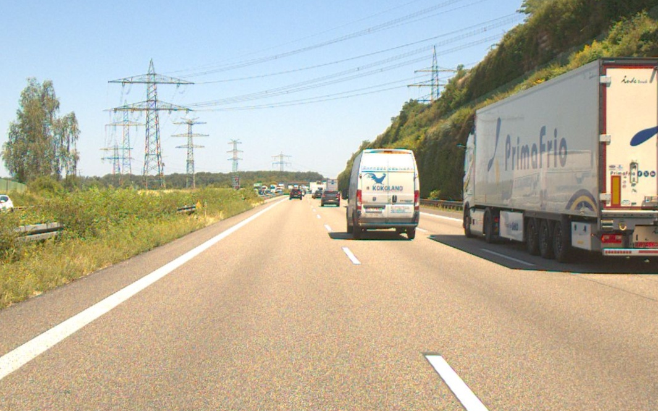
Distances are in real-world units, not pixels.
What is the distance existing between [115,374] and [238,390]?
1.22 meters

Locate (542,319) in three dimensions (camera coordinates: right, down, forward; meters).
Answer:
(2.55, 1.30, 12.02)

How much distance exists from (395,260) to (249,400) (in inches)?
586

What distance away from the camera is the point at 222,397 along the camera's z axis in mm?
7432

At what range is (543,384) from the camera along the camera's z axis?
8.16m

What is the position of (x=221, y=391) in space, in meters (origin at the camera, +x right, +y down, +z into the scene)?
(-0.82, 1.35, 7.59)

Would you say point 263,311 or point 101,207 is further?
point 101,207

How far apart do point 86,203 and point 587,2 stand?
61.9 m

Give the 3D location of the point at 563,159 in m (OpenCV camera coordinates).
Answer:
(5.15, -0.96, 22.04)

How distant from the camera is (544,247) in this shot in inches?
947

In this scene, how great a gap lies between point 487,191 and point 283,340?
2143cm

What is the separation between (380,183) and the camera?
30.1m

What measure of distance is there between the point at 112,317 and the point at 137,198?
809 inches

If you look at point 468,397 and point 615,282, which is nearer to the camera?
point 468,397

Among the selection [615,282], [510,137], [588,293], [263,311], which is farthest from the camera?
[510,137]

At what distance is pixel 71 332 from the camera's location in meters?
10.6

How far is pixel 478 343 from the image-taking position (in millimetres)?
10121

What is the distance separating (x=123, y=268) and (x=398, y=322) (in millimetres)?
8541

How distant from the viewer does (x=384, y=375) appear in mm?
8390

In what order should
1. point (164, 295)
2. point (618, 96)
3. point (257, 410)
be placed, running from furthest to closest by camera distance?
point (618, 96) > point (164, 295) > point (257, 410)

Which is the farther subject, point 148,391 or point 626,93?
point 626,93

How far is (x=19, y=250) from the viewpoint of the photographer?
1749cm

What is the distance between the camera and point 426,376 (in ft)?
27.2
